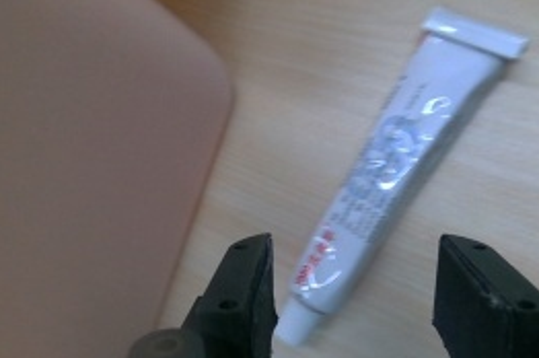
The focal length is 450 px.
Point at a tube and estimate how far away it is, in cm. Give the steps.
Pixel: (398, 147)
Edges: (292, 288), (483, 22)
Apparent size = √((483 − 292)² + (288 − 22)²) = 327 px
Actual size ≈ 11.4 cm
Distance from the camera = focal length × actual size / apparent size = 450 × 11.4 / 327 = 15.7 cm
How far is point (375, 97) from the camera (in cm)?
17.4
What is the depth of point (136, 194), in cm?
15.4
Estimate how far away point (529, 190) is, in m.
0.16
